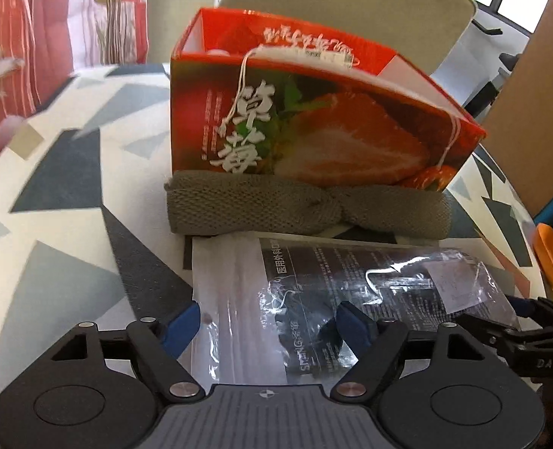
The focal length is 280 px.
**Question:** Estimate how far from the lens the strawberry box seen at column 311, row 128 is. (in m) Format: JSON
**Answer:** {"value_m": 0.213}

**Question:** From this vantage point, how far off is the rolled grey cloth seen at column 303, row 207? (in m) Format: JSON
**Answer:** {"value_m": 0.232}

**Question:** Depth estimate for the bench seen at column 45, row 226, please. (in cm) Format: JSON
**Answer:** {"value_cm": 18.8}

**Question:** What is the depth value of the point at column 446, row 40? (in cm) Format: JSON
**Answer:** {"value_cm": 38.9}

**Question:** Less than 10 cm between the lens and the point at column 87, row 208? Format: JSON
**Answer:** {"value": false}

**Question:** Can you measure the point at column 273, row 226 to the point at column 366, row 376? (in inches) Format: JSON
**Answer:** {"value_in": 6.5}

